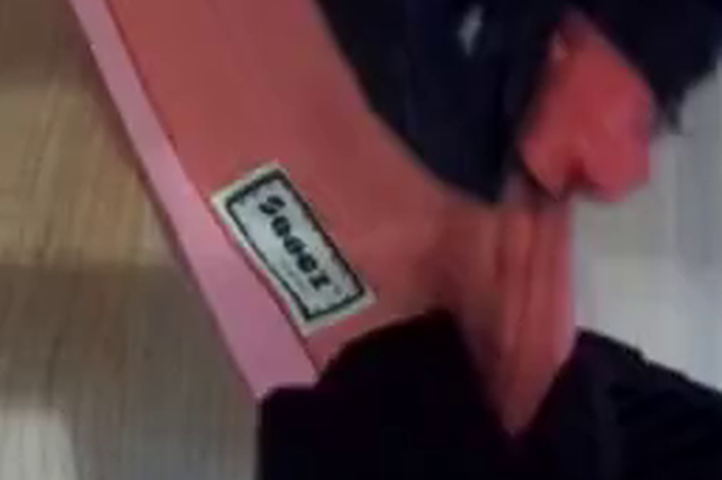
the small white label at (265, 214) major axis length ... 1.3 in
the small white label at (265, 214) depth from viewpoint ... 7.9 in
width across the small white label at (265, 214) ... 0.6 in
